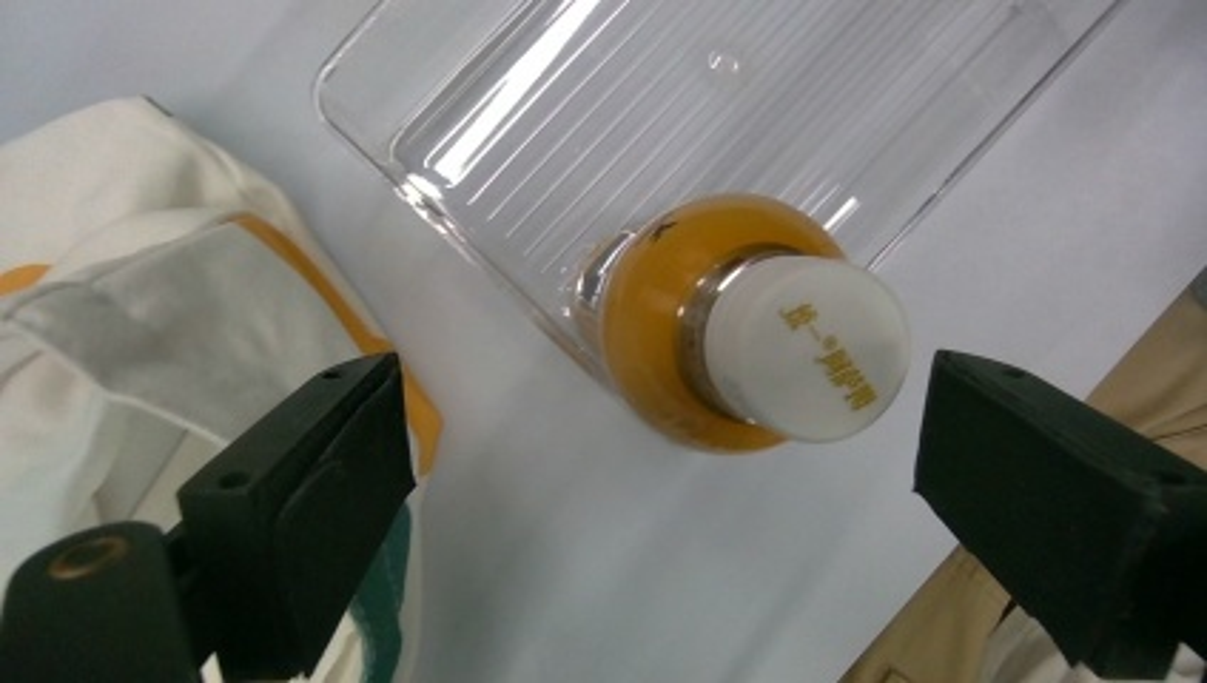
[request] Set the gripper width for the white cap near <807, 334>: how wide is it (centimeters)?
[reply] Approx. 3.2 cm
